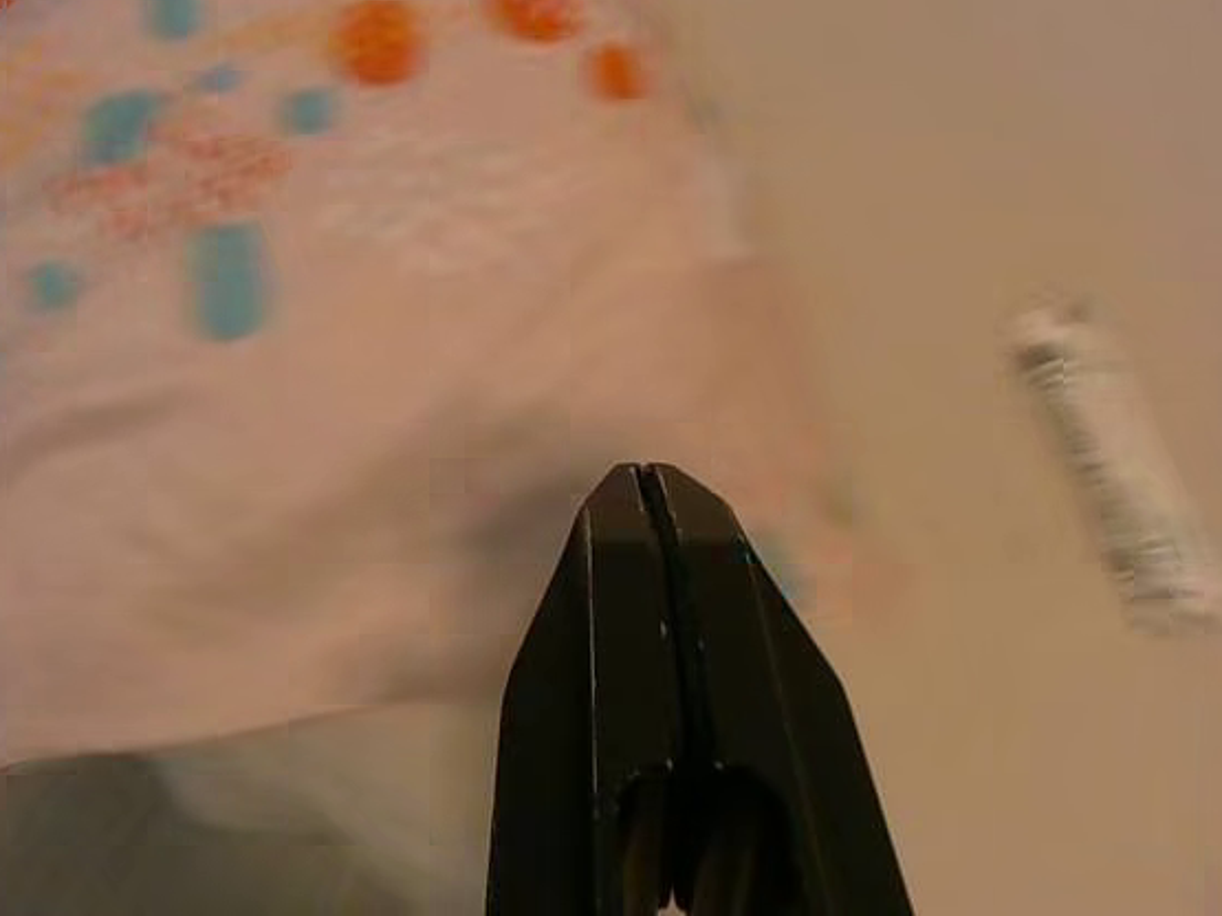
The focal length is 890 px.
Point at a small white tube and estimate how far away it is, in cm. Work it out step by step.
Pixel: (1121, 463)
Edge pixels: (1046, 302), (1193, 629)
Apparent size = √((1193 − 1046)² + (629 − 302)²) = 359 px
Physical size ≈ 15.3 cm
Distance = focal length × physical size ÷ apparent size = 890 × 15.3 ÷ 359 = 37.9 cm
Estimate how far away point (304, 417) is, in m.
0.257
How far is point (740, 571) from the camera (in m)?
0.083
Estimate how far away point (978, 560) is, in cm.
36.5
